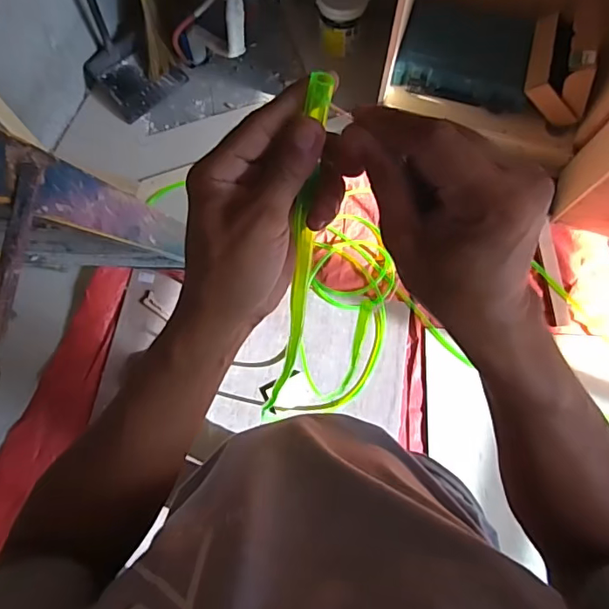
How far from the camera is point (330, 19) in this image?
1550mm

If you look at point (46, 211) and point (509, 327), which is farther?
point (46, 211)

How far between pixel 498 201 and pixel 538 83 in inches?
59.36

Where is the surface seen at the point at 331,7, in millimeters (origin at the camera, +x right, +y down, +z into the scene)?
(88, -966, 1527)

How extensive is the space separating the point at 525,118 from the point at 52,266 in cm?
146.8

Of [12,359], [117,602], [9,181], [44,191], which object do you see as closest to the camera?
[117,602]

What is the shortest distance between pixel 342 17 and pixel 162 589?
168.8 centimetres

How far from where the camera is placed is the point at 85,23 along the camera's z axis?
1460 millimetres

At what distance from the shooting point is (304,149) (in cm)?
24.0

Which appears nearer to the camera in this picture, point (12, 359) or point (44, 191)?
point (44, 191)

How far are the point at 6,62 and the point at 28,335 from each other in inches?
29.44

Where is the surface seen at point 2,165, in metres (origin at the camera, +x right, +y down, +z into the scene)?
(-0.298, -0.138, 0.467)

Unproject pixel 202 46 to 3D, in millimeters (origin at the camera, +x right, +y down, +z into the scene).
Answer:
(-353, -895, 1626)

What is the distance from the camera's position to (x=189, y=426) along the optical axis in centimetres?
31.5

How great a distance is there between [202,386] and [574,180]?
58.37 inches

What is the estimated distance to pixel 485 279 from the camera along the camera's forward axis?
0.23m

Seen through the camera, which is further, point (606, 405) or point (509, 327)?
point (606, 405)

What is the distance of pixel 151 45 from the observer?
5.265ft

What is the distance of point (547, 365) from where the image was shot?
0.28m

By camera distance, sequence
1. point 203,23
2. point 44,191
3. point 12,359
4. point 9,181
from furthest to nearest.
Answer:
1. point 203,23
2. point 12,359
3. point 44,191
4. point 9,181

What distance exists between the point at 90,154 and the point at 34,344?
0.66 m

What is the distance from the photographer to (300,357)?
1.37 metres

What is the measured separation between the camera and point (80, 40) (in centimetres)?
148.3
